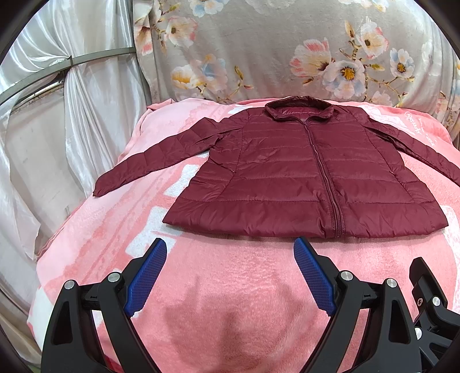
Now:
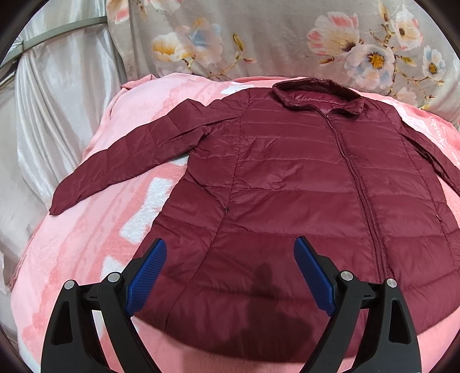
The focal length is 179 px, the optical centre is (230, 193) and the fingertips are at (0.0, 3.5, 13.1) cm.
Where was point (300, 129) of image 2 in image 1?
[283, 132]
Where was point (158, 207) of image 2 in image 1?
[190, 178]
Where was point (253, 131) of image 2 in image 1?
[251, 135]
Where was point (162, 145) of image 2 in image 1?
[189, 147]
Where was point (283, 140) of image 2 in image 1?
[270, 139]
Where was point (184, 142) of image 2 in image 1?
[205, 143]
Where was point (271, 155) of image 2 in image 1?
[262, 147]
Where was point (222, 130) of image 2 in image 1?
[230, 136]
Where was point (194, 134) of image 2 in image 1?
[211, 138]
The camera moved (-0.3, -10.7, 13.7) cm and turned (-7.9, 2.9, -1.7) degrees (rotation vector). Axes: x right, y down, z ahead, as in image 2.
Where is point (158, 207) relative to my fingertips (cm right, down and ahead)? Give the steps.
In image 1: (190, 178)
Lens distortion: small
Without the rotation = (190, 178) rotated by (7.9, -2.9, 1.7) degrees = (180, 151)
Disparity in y = 151 - 207 = -56 px
Pixels from centre = 151 - 193 = -42 px
Depth = (focal length × move down - pixels from centre × move ahead) / disparity = (179 × (-10.7) - (-42) × 13.7) / (-56) = (-1915.3 - (-575.4)) / (-56) = -1339.9 / (-56) = 23.9 cm
Right of the camera ≈ -10.3 cm
Down from the camera ≈ 1.9 cm
From the fingertips = (right, down, depth) - fingertips = (-10.3, 1.9, 23.9) - (0.0, 3.5, 13.1) = (-10.3, -1.6, 10.8) cm
Between the fingers? no
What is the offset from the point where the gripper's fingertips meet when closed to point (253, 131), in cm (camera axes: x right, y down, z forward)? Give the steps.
In image 1: (251, 135)
Lens distortion: small
Without the rotation = (251, 135) rotated by (7.9, -2.9, 1.7) degrees = (245, 107)
Disparity in y = 107 - 131 = -24 px
Pixels from centre = 107 - 193 = -86 px
Depth = (focal length × move down - pixels from centre × move ahead) / disparity = (179 × (-10.7) - (-86) × 13.7) / (-24) = (-1915.3 - (-1178.2)) / (-24) = -737.1 / (-24) = 30.7 cm
Right of the camera ≈ 4.1 cm
Down from the camera ≈ -11.2 cm
From the fingertips = (right, down, depth) - fingertips = (4.1, -11.2, 30.7) - (0.0, 3.5, 13.1) = (4.1, -14.7, 17.6) cm
Between the fingers? no
